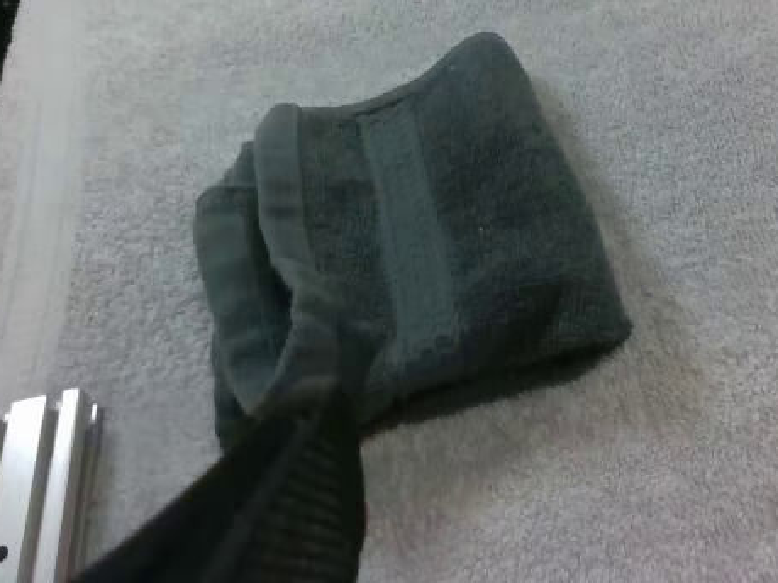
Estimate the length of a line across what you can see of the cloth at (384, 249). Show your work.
Actual size ~ 13.6 cm
Opposite edges: (213, 311), (577, 181)
Size in the image = sqrt((577 - 213)**2 + (311 - 181)**2) = 387 px
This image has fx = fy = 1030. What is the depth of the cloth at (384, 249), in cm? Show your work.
Depth = focal length * actual size / size in the image = 1030 * 13.6 / 387 = 36.2 cm
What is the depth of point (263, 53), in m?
0.491
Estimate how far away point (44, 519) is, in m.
0.333
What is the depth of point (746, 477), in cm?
31.7
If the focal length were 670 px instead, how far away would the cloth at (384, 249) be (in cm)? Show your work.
Depth = focal length * actual size / size in the image = 670 * 13.6 / 387 = 23.5 cm
